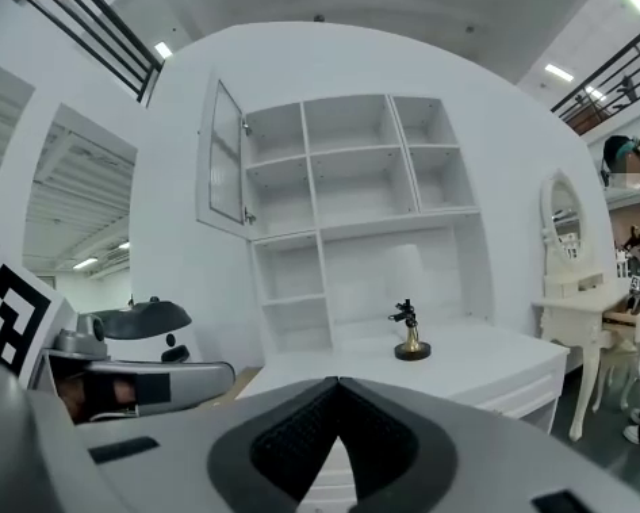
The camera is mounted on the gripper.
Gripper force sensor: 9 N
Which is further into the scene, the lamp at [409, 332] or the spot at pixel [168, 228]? The spot at pixel [168, 228] is more distant.
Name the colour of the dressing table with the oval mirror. Cream white
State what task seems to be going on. Reaching toward the object on the desk
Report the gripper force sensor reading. The gripper force sensor reads 9 N.
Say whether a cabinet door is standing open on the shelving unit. Yes, a cabinet door on the left of the shelving unit is open.
